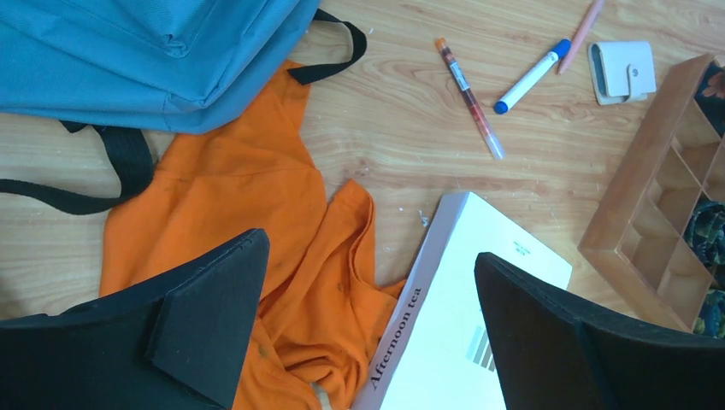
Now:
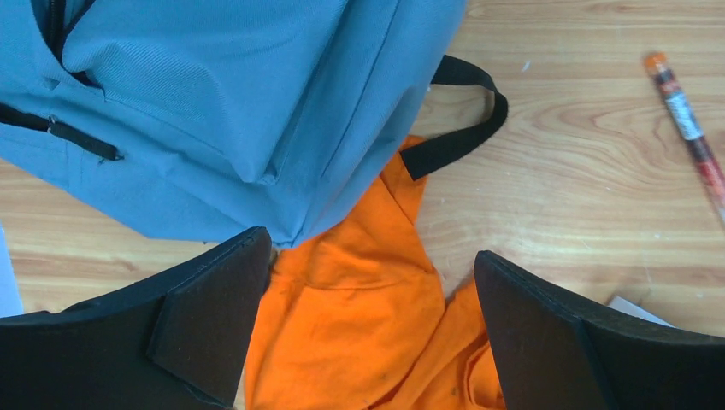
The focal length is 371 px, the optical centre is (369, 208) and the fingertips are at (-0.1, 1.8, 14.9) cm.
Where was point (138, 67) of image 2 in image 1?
out of view
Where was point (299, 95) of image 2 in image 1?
out of view
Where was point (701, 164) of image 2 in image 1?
[471, 106]
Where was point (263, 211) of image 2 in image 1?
[174, 73]
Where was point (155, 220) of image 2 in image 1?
[12, 82]
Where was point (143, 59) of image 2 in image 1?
out of view
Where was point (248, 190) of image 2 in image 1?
[153, 57]
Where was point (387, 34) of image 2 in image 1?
out of view
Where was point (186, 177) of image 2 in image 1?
[73, 38]
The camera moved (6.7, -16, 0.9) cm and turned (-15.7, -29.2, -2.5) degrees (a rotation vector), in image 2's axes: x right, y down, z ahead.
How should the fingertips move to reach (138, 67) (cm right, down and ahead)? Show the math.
Match in image 1: out of view, so can't triangulate
Estimated depth ≈ 20.7 cm
Right of the camera ≈ -13.1 cm
Down from the camera ≈ -8.0 cm
From the fingertips = (right, down, depth) - fingertips = (-13.1, -8.0, 20.7) - (-0.1, 1.8, 14.9) = (-13.0, -9.8, 5.8) cm
Would closing now pinch that exact spot? no
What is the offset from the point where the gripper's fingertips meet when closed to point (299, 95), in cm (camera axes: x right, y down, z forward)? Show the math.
Match in image 1: out of view, so can't triangulate
Estimated depth ≈ 20.6 cm
Right of the camera = (x - centre x) × depth / focal length = (299 - 369) × 20.6 / 371 = -3.9 cm
Down from the camera = (y - centre y) × depth / focal length = (95 - 208) × 20.6 / 371 = -6.3 cm
From the fingertips = (right, down, depth) - fingertips = (-3.9, -6.3, 20.6) - (-0.1, 1.8, 14.9) = (-3.8, -8.1, 5.7) cm
Would closing now pinch that exact spot? no
